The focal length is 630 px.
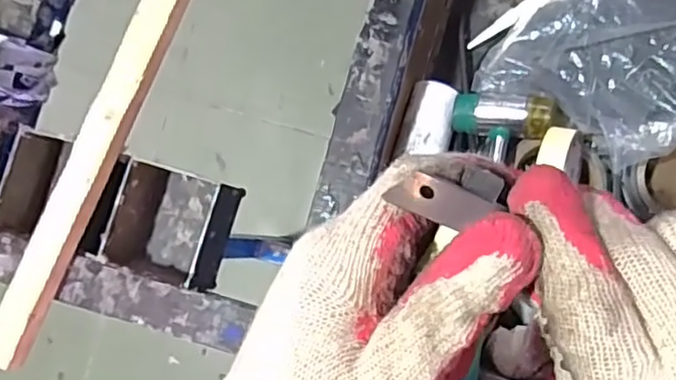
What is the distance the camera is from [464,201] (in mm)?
215

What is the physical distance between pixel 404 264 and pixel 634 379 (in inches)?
3.20

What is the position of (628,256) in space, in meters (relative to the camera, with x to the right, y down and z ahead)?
(0.091, 0.021, 0.183)

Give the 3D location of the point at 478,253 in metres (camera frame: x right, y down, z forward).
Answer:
(0.044, 0.020, 0.190)

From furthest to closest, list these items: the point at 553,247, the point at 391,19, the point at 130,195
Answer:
the point at 130,195, the point at 391,19, the point at 553,247

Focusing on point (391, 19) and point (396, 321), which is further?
point (391, 19)

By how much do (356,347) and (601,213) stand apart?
93mm

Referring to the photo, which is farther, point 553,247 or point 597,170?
point 597,170

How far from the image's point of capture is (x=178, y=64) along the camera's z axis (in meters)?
1.562

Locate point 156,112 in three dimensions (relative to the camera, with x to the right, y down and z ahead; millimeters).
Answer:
(-380, -164, 1525)

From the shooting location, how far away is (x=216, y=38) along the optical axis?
5.119 feet

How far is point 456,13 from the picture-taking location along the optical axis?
0.651 metres

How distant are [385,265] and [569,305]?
0.198ft

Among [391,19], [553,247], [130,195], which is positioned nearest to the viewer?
[553,247]

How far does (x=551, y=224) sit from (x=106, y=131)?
1.628 feet

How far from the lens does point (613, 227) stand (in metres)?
0.193

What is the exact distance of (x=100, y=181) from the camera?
0.613 metres

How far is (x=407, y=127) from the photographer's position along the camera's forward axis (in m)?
0.604

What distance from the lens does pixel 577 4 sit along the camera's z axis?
22.46 inches

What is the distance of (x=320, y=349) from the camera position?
195mm

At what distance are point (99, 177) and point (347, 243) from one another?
45.5 centimetres

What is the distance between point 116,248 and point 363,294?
1.585ft
